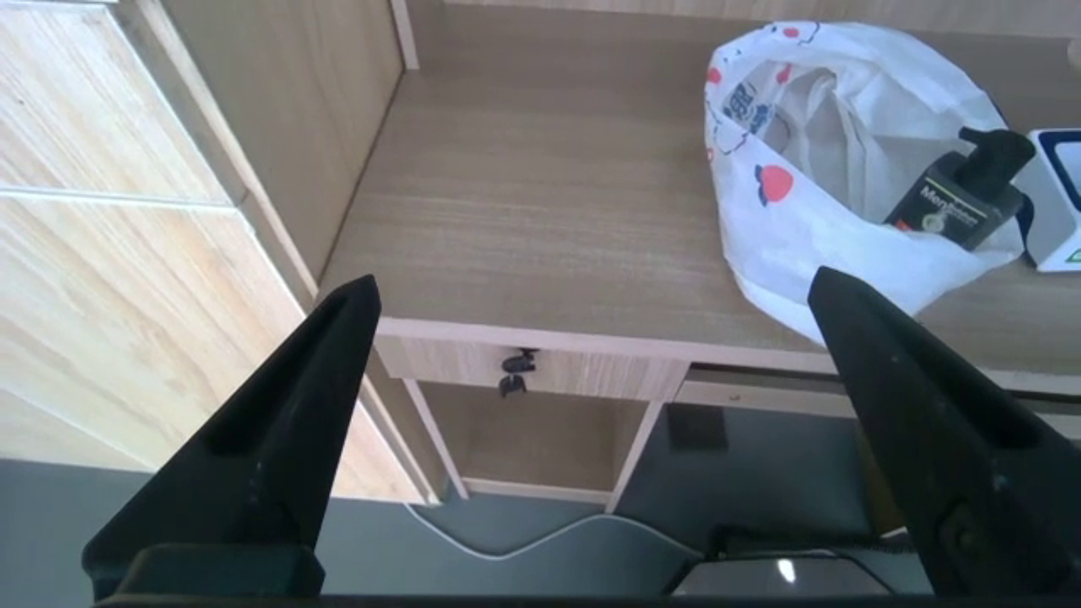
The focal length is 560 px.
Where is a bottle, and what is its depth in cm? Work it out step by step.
Location: (963, 200)
Edges: (936, 163), (1004, 222)
Span in the image = sqrt((1004 - 936)**2 + (222 - 163)**2) = 90 px
Real span ~ 6.1 cm
Distance = focal length * real span / span in the image = 560 * 6.1 / 90 = 38.0 cm
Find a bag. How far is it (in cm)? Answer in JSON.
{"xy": [841, 107], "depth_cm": 57.1}
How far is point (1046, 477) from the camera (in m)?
0.07
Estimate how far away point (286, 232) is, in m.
0.40
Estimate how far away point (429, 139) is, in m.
0.55
